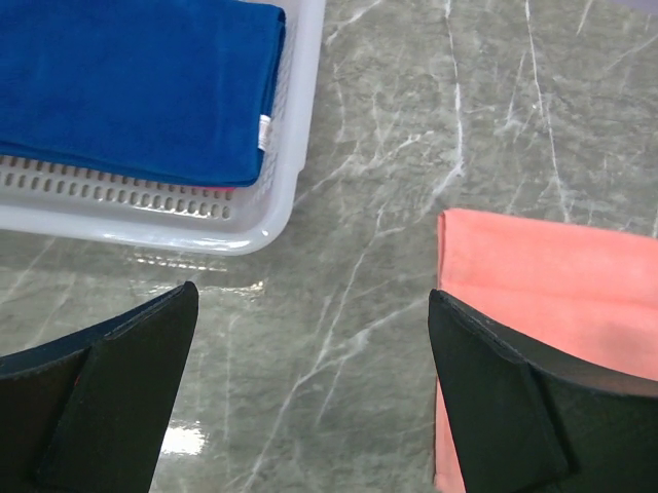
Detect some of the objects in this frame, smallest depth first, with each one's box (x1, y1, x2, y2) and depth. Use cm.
1. blue towel: [0, 0, 285, 187], 30.1 cm
2. white plastic basket: [0, 0, 325, 255], 32.1 cm
3. pink towel: [435, 210, 658, 493], 40.1 cm

